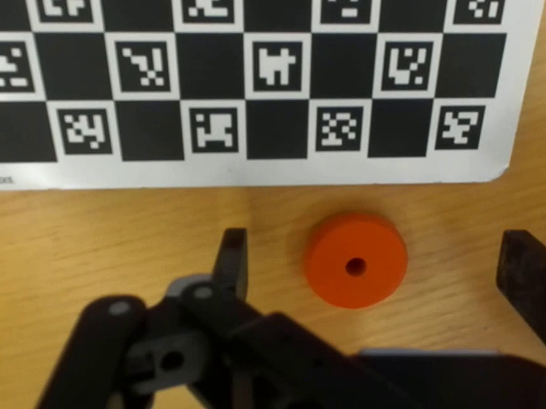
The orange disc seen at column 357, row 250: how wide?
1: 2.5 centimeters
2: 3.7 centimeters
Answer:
2
